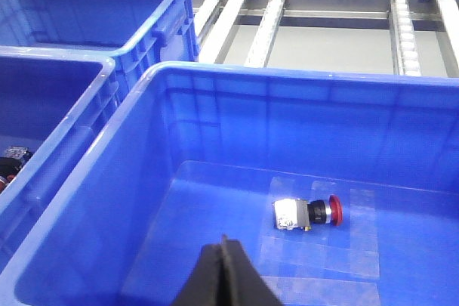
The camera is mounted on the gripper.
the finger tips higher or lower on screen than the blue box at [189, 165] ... lower
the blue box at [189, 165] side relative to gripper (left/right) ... left
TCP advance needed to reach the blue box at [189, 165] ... 42 cm
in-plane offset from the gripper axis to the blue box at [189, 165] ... left: 4 cm / down: 12 cm
